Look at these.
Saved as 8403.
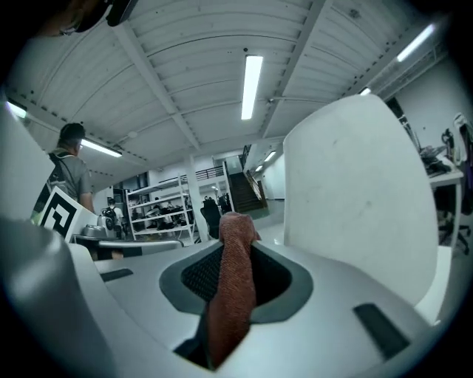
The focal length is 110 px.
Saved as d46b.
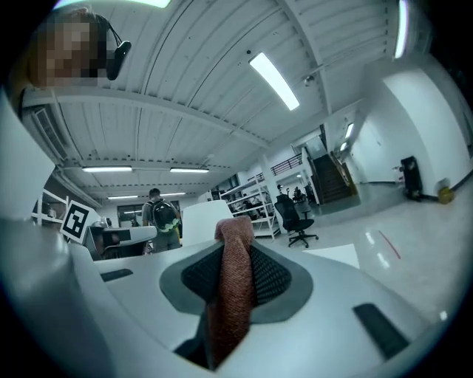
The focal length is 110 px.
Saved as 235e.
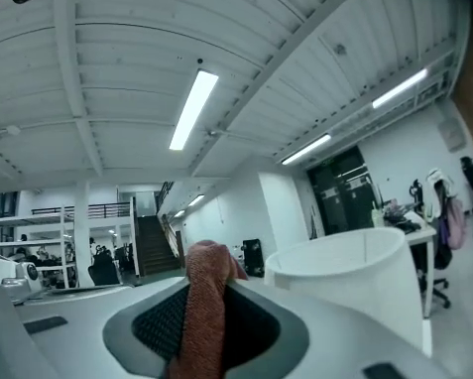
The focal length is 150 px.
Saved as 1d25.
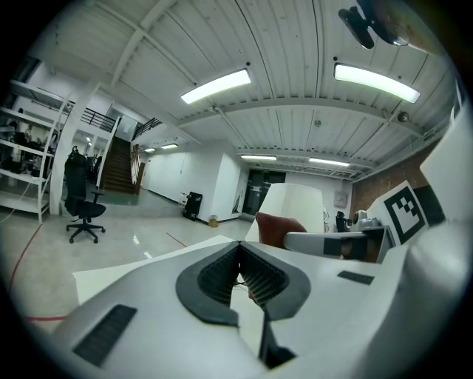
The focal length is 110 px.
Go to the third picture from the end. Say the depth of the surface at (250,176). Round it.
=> Estimated at 5.7 metres.
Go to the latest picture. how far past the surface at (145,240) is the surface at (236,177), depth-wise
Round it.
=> It's 2.9 metres farther away.
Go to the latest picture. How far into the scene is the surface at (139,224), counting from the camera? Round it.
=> 2.0 metres, roughly.
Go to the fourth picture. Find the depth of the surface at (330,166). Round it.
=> Looks like 3.2 metres.
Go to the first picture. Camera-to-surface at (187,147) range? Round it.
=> About 3.1 metres.
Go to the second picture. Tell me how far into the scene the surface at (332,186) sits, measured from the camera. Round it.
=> Looks like 3.9 metres.
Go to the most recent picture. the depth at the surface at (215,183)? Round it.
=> Roughly 3.3 metres from the viewpoint.
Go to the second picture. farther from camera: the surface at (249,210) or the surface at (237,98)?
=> Farther: the surface at (249,210)
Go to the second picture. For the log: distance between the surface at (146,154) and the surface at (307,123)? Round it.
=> Around 4.3 metres.
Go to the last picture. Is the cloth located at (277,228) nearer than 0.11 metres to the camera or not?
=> No.
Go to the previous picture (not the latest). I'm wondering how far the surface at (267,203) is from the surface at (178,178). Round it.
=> Somewhere around 2.1 metres.
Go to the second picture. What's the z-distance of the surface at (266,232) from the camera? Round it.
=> 3.2 metres.
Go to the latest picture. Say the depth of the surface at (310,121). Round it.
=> 1.9 metres from the camera.
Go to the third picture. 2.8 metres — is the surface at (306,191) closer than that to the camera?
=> No.
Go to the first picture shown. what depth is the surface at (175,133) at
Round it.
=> 2.4 metres.
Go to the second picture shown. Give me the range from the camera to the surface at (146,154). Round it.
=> It's roughly 2.3 metres from the lens.
